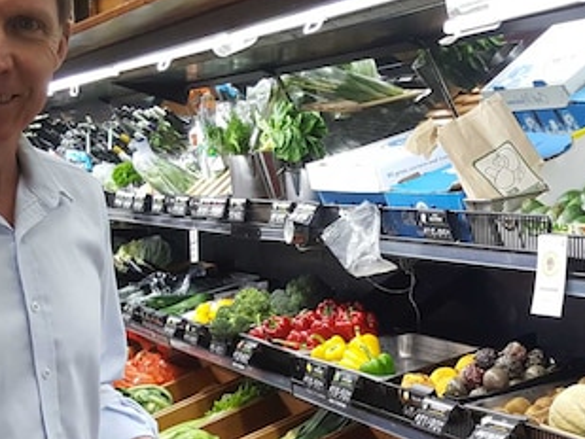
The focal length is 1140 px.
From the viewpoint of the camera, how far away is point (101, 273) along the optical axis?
6.80 ft

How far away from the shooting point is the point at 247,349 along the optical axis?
3.47 metres

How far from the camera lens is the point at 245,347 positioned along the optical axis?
3.48 metres

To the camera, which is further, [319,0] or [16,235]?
[319,0]

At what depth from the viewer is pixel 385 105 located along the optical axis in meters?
3.49

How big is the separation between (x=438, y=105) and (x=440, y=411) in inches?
49.5

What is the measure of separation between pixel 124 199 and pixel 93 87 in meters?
1.16

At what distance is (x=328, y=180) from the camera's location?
307 centimetres

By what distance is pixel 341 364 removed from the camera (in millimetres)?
3089

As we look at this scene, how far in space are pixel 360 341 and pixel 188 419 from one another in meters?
1.21

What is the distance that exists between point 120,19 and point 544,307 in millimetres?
2108

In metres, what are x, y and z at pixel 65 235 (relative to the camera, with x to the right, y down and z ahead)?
(-0.36, 0.03, 1.92)

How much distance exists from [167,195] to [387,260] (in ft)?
4.30

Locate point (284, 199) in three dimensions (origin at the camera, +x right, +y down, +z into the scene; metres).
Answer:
(-0.02, -0.06, 3.47)

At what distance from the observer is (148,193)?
447cm

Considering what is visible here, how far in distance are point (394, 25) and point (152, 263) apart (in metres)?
2.52

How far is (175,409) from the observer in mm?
4204

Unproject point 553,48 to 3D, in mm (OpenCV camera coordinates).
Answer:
(592, -389, 2578)

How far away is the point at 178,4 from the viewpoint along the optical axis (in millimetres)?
3355
